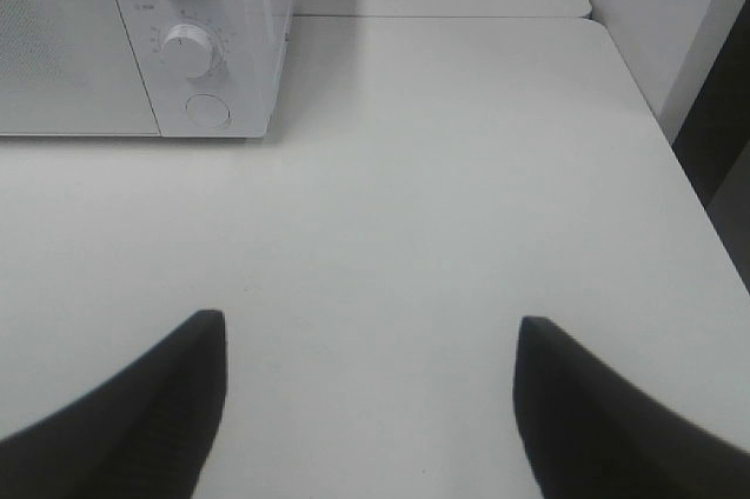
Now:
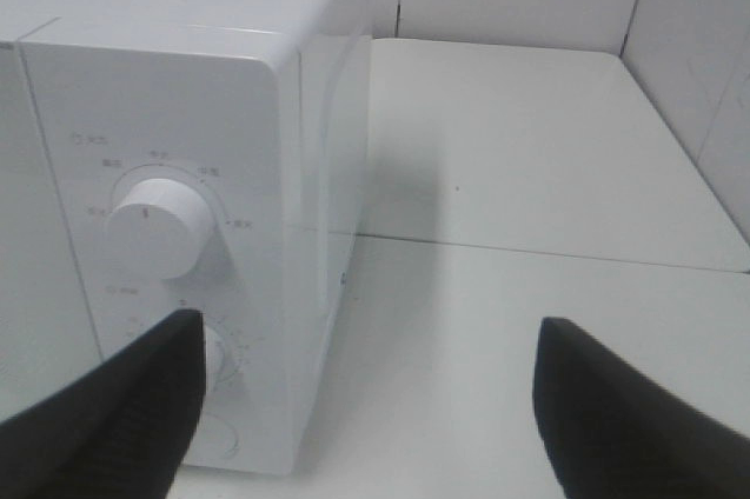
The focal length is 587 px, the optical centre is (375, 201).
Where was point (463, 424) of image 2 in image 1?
[374, 113]
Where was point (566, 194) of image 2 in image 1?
out of view
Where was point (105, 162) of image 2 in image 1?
out of view
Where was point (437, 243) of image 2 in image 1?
[357, 16]
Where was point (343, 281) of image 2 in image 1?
[287, 41]
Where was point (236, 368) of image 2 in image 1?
[221, 59]
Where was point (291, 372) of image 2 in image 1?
[255, 60]
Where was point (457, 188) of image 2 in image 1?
out of view
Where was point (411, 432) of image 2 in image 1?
[340, 119]
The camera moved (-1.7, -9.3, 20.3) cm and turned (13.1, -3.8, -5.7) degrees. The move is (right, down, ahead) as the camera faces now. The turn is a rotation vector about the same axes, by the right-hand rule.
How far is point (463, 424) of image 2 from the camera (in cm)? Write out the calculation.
Match in image 1: (374, 113)
Lens distortion: small
With the camera's turn undone = (374, 113) rotated by (-13.1, 3.8, 5.7) degrees = (415, 250)
Parallax in y = 250 − 424 = -174 px
Pixels from centre = 250 − 201 = 49 px
Depth = (focal length × move down − pixels from centre × move ahead) ÷ parallax = (587 × (-9.3) − 49 × 20.3) ÷ (-174) = (-5459.1 − 994.7) ÷ (-174) = -6453.8 ÷ (-174) = 37.1 cm
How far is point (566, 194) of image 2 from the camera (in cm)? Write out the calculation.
Match in image 1: out of view, so can't triangulate
Estimated depth ≈ 61.1 cm
